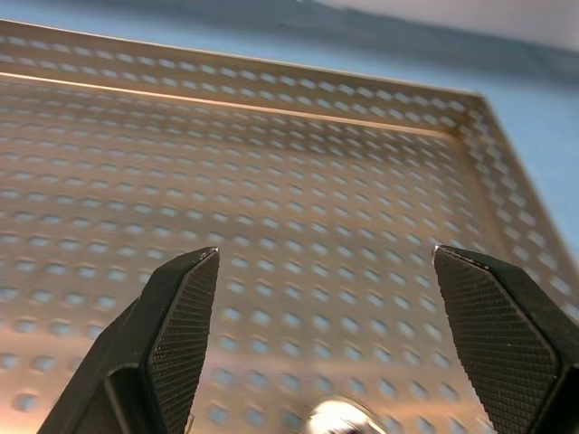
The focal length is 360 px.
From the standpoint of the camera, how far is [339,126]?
0.933 ft

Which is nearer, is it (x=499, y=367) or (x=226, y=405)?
(x=499, y=367)

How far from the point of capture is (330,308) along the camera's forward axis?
19.1 centimetres

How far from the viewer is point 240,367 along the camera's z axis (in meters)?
0.17

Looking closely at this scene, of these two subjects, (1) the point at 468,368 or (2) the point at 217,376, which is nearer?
(1) the point at 468,368

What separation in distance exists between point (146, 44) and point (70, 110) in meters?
0.07

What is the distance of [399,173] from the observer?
26.2cm

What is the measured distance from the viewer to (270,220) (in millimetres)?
221

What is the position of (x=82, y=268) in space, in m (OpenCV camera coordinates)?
(-0.105, 0.028, 0.186)

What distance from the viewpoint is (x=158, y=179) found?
228 millimetres

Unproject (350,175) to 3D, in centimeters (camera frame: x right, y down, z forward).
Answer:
(4.8, -2.8, 25.4)

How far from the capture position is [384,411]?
0.16 meters

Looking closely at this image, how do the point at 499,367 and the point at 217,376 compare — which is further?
the point at 217,376

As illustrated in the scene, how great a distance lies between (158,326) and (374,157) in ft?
0.76

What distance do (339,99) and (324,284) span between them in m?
0.15

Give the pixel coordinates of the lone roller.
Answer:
[339, 419]

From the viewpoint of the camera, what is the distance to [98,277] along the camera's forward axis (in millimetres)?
184

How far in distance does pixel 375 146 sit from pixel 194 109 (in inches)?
5.58
